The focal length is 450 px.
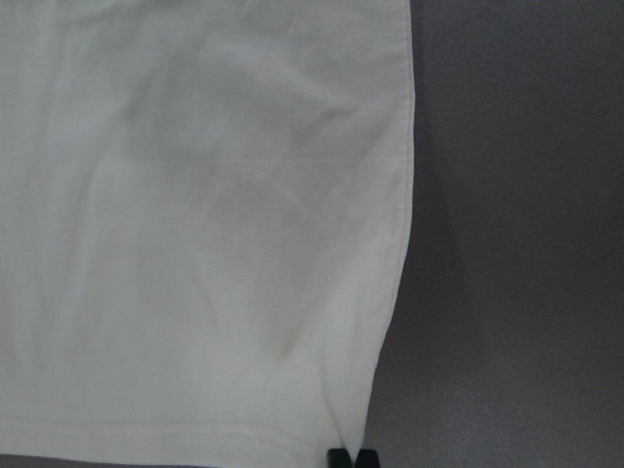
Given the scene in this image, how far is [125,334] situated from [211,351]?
42mm

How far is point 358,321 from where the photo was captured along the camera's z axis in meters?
0.194

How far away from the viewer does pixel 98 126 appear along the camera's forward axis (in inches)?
7.87

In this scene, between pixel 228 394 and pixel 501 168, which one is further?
pixel 228 394

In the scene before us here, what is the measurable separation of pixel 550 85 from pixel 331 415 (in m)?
0.162

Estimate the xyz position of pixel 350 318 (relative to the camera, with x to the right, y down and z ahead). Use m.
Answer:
(0.016, 0.037, 0.195)

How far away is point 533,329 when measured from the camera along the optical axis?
0.629ft

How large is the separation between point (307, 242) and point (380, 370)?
0.066m

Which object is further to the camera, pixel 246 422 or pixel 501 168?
pixel 246 422

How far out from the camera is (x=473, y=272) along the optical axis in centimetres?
19.2

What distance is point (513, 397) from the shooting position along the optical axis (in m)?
0.196

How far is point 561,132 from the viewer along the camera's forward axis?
0.594 feet

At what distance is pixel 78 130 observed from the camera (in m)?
0.201

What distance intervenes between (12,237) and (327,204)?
15.0cm

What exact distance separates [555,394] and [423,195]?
0.339ft

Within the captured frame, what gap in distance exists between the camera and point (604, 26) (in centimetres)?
17.5

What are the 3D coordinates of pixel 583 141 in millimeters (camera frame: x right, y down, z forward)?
(108, -36, 180)

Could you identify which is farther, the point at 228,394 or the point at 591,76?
the point at 228,394

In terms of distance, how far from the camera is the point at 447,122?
0.186 meters

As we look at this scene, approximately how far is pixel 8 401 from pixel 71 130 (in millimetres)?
139

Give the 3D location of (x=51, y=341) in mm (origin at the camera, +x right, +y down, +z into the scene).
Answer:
(-126, 53, 217)
